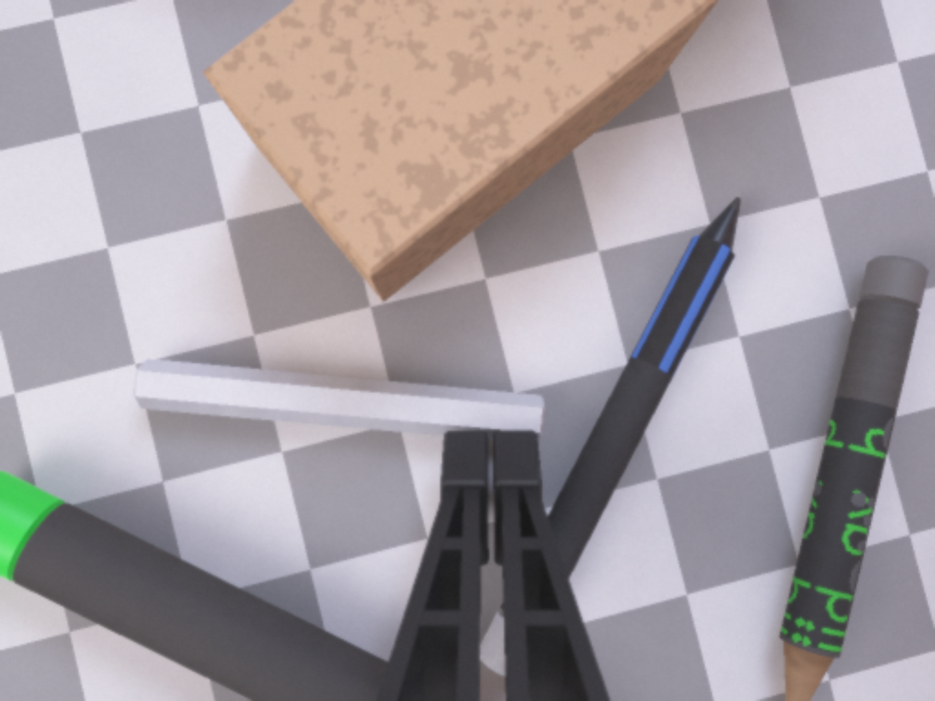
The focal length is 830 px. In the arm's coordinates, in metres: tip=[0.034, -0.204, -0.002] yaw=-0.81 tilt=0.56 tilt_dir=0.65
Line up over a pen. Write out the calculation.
Pen: pixel (632, 400)
Going straight down, the gripper lands at: (488, 468)
Gap right in the image ~ 0.025 m
Gap up in the image ~ 0.012 m
Image right, in the arm's axes = (cos(yaw), sin(yaw)) = (cos(-0.81), sin(-0.81)) = (0.689, -0.724)
Image up, in the arm's axes = (-sin(yaw), cos(yaw)) = (0.724, 0.689)
Move = gap right * image right + gap up * image up = 0.025 * (0.689, -0.724) + 0.012 * (0.724, 0.689) = (0.026, -0.010) m
Target = tip + move = (0.034, -0.204) + (0.026, -0.010) = (0.060, -0.214) m
Distance to move = sqrt(0.026**2 + (-0.010)**2) = 0.028 m
Lined up already (within 0.02 m)? 0.028 >= 0.02, so no
